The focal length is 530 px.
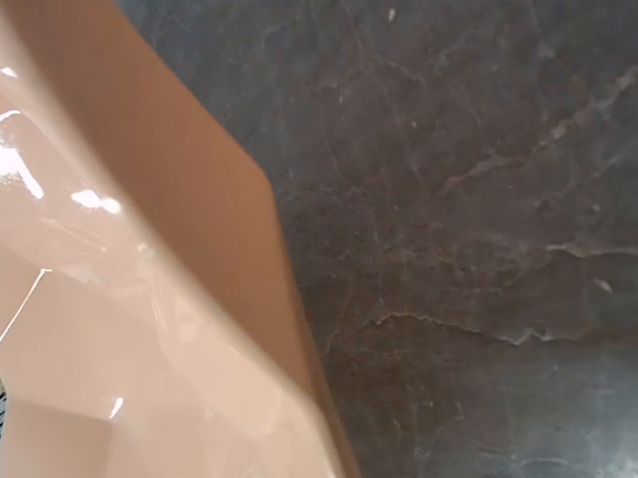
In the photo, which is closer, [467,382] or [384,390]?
[467,382]

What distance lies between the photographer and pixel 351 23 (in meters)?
0.17

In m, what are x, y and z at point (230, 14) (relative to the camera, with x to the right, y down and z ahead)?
(-0.031, -0.075, 0.207)

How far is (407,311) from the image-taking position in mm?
162

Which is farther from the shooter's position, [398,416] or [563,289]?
[398,416]

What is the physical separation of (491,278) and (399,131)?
1.88 inches

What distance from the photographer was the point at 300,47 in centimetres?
18.2

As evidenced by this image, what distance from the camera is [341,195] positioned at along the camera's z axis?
0.579ft

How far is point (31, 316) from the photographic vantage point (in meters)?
0.21

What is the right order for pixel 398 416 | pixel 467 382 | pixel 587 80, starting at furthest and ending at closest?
1. pixel 398 416
2. pixel 467 382
3. pixel 587 80

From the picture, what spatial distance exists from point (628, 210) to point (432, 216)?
0.169 feet

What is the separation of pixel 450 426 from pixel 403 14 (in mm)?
111

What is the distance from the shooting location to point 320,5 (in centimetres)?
17.3

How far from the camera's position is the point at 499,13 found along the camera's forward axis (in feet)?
0.43

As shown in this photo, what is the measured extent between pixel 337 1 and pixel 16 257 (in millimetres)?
147

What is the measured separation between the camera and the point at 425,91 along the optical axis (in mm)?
149

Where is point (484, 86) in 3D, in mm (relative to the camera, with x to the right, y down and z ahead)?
(42, -35, 136)

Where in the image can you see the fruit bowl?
[141,300]
